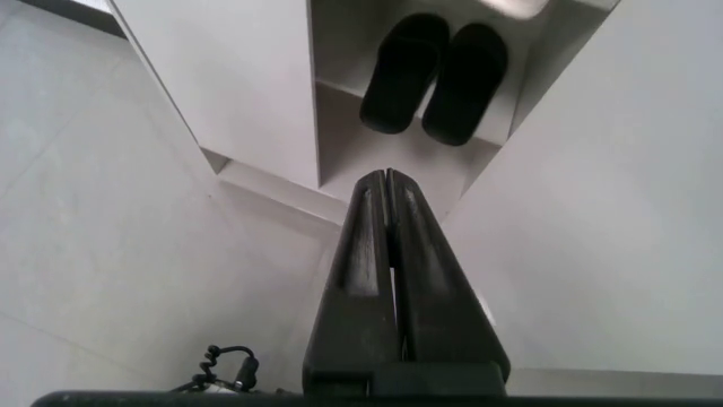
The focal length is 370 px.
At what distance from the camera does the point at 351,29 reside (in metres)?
0.613

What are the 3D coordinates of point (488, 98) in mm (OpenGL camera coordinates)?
(178, 142, -511)

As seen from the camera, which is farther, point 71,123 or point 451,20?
point 71,123

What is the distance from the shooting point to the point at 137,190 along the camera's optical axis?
33.93 inches

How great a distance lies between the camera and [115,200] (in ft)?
2.800

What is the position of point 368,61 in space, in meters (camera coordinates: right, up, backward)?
(0.014, 0.225, -0.594)

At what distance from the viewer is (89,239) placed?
85.2 cm

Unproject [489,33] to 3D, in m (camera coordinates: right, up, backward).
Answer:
(0.182, 0.236, -0.517)

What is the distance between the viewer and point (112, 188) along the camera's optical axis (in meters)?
0.857

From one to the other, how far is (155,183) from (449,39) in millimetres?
721

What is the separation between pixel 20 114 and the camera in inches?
36.30

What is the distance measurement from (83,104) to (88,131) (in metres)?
0.090

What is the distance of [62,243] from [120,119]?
1.065 feet

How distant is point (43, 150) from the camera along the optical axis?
2.893ft

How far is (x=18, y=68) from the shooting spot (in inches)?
38.60

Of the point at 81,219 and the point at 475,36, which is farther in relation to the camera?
the point at 81,219

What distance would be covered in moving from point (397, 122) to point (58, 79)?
0.980 m

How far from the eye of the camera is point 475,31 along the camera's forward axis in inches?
20.51

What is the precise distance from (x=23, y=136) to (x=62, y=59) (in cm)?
24.3

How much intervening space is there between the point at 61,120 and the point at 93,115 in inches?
3.00
